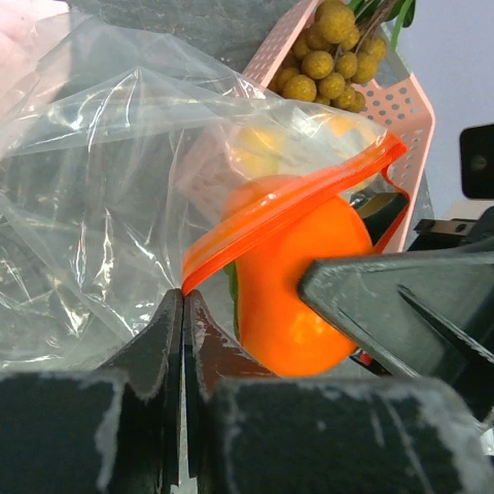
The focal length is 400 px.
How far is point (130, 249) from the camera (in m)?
0.272
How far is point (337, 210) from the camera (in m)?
0.156
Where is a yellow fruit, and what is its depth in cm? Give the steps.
Pixel: (301, 87)
Edges: (286, 85), (316, 89)
Size in pixels = √((316 - 286)² + (89 - 85)²) = 30 px
Real size ≈ 2.5 cm
Depth = focal length × real size / size in pixels = 400 × 2.5 / 30 = 33.3 cm
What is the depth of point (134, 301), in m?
0.268
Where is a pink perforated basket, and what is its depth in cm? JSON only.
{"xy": [399, 107], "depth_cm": 46.8}
